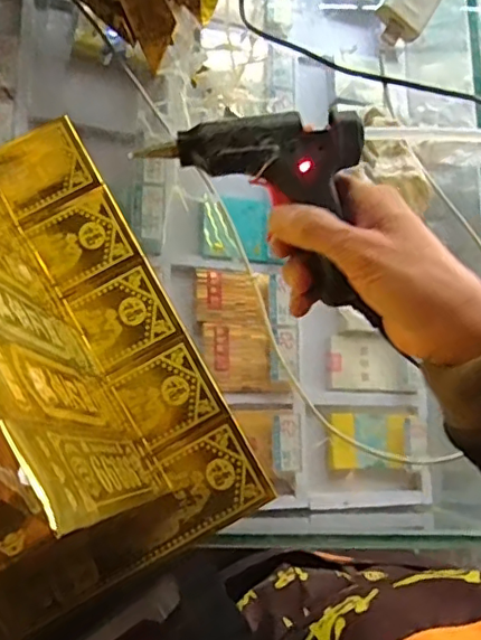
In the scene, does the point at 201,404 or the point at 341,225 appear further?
the point at 201,404

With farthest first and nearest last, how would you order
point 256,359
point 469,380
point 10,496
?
point 256,359 → point 469,380 → point 10,496

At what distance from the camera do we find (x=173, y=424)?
43.1cm

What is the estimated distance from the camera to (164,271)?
0.610 metres

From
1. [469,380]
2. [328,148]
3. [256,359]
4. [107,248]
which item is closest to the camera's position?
[469,380]

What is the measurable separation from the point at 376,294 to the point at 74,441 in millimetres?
161

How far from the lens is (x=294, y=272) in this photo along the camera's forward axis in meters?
0.347

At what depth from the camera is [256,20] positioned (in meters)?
0.685

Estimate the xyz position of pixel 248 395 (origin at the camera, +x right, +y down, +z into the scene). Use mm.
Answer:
(8, 74, 611)

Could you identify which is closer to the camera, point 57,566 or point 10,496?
point 10,496

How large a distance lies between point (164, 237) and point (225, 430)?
24.9 cm

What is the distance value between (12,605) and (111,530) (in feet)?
0.252

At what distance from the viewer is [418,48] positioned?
747mm

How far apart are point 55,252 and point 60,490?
0.281 m

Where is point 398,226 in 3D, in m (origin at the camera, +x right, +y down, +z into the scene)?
(0.081, -0.048, 0.318)

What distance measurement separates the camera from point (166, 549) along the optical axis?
16.46 inches

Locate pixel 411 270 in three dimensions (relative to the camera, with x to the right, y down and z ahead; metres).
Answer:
(0.085, -0.025, 0.309)

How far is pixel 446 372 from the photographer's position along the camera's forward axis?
326 millimetres

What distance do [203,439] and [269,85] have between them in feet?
1.372

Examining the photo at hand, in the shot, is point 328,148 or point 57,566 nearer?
point 328,148

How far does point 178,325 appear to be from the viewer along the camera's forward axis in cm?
44.6

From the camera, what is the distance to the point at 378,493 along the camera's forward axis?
637mm

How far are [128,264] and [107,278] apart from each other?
1.7 cm
